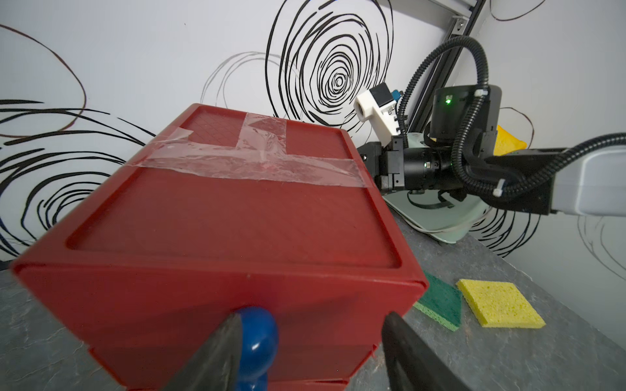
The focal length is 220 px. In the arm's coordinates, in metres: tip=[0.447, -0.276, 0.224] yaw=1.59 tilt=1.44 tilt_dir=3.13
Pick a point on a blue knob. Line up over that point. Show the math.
Blue knob: pixel (259, 338)
Going straight down, the gripper lands at: (311, 320)
Gap right in the image ≈ -0.021 m
Gap up in the image ≈ -0.003 m
Image right, in the arm's axes = (cos(yaw), sin(yaw)) = (cos(1.59), sin(1.59)) = (-0.019, 1.000)
Image up, in the arm's axes = (-sin(yaw), cos(yaw)) = (-1.000, -0.019)
Move = gap right × image right + gap up × image up = -0.021 × (-0.019, 1.000) + (-0.003) × (-1.000, -0.019) = (0.003, -0.021) m
Target = tip + move = (0.447, -0.276) + (0.003, -0.021) = (0.450, -0.297) m
Distance to move = √(0.003² + (-0.021)²) = 0.021 m
Lined up already (within 0.02 m)? 0.021 ≥ 0.02, so no
